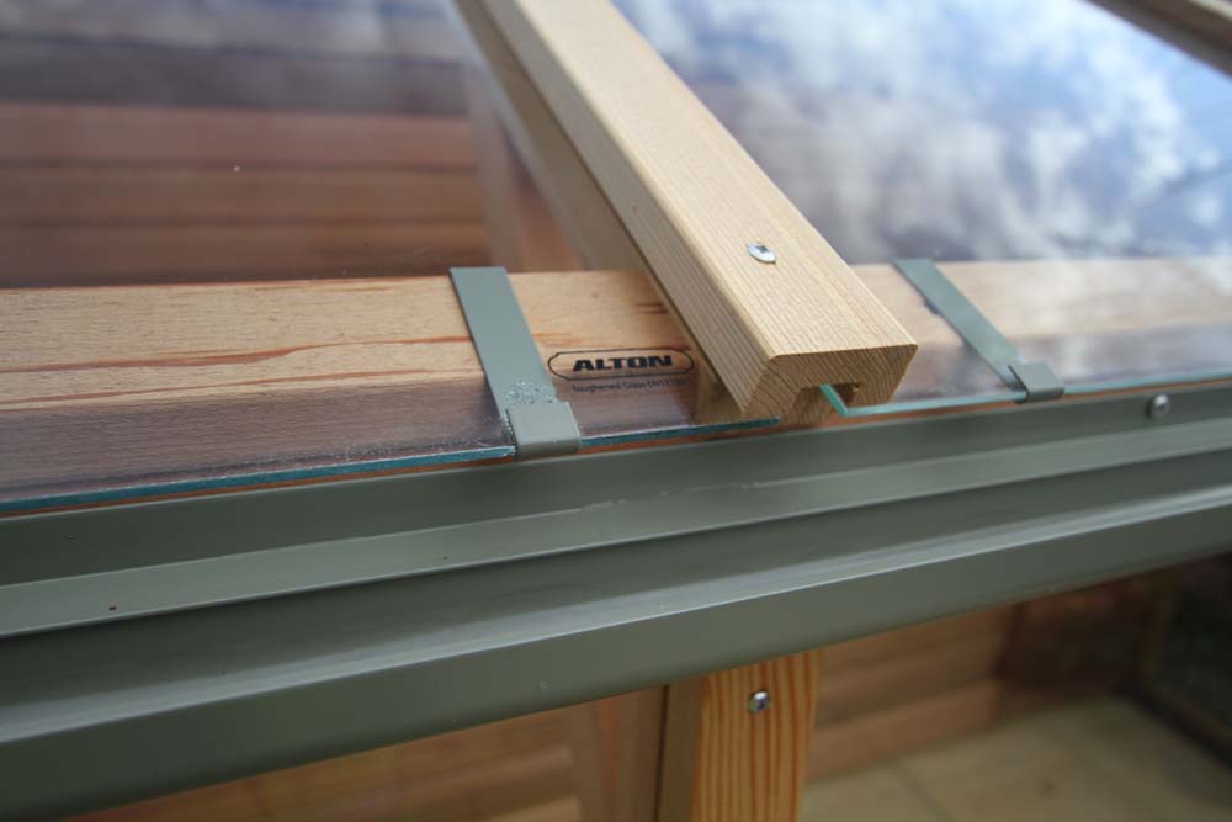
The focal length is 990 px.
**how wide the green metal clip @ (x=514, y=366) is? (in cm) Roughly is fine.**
2 centimeters

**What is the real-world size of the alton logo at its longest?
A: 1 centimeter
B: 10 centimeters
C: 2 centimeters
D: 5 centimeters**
D

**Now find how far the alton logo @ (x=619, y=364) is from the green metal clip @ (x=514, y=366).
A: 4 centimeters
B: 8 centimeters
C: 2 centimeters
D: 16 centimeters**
A

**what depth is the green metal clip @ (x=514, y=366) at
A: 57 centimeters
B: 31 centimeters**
B

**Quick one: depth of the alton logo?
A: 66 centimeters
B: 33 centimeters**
B

